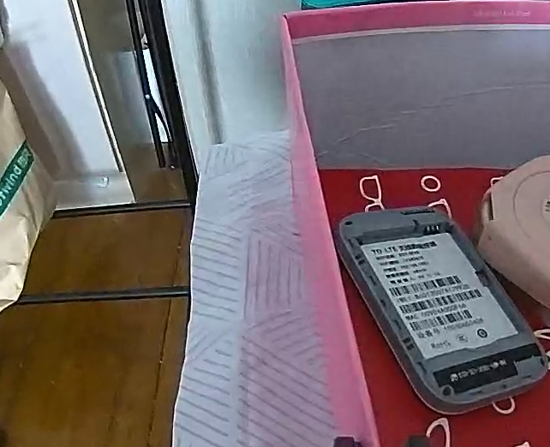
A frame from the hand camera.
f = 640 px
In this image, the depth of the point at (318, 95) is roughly 0.294 m.
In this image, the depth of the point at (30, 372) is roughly 1.111 m.
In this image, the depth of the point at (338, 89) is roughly 0.294 m.
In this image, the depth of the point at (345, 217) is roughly 0.285 m.
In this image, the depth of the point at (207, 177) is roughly 0.372 m.
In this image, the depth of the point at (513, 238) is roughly 0.254 m.
